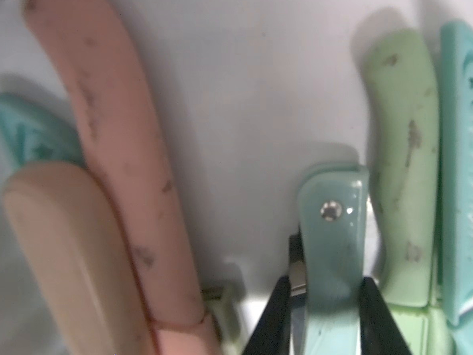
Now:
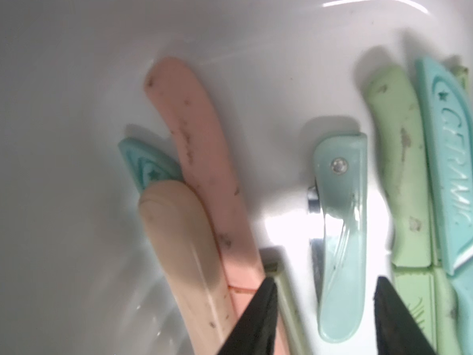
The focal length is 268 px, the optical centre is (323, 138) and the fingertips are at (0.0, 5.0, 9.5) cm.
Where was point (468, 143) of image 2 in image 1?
out of view
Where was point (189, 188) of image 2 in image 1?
[91, 176]
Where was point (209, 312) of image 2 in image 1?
out of view
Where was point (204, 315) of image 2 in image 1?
out of view
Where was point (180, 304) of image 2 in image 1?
[69, 346]
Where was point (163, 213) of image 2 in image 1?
[37, 212]
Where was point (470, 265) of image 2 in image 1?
out of view
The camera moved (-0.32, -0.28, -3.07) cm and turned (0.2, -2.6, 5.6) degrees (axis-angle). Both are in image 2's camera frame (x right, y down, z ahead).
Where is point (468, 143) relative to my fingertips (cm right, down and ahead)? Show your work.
In image 1: out of view, so can't triangulate
Depth by eye ≈ 10.3 cm
Right of the camera = (x - centre x) × depth / focal length = (468 - 323) × 10.3 / 268 = 5.6 cm
Down from the camera = (y - centre y) × depth / focal length = (143 - 138) × 10.3 / 268 = 0.2 cm
From the fingertips = (right, down, depth) - fingertips = (5.6, 0.2, 10.3) - (0.0, 5.0, 9.5) = (5.6, -4.8, 0.8) cm
Would closing now pinch that exact spot? no
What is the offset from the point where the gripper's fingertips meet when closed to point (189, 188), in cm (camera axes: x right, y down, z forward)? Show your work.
In image 1: (91, 176)
Lens distortion: small
Corrected for the turn = (91, 176) rotated by (-0.2, 2.6, -5.6) degrees = (116, 197)
Disparity in x = 116 - 189 = -73 px
Pixels from centre = 116 - 323 = -207 px
Depth = (focal length × move right - pixels from centre × move ahead) / disparity = (268 × (-0.32) - (-207) × (-3.07)) / (-73) = (-85.76 - 635.49) / (-73) = -721.25 / (-73) = 9.9 cm
Right of the camera = (x - centre x) × depth / focal length = (189 - 323) × 9.9 / 268 = -5.0 cm
Down from the camera = (y - centre y) × depth / focal length = (188 - 138) × 9.9 / 268 = 1.8 cm
From the fingertips = (right, down, depth) - fingertips = (-5.0, 1.8, 9.9) - (0.0, 5.0, 9.5) = (-5.0, -3.2, 0.4) cm
Would closing now pinch that exact spot? no
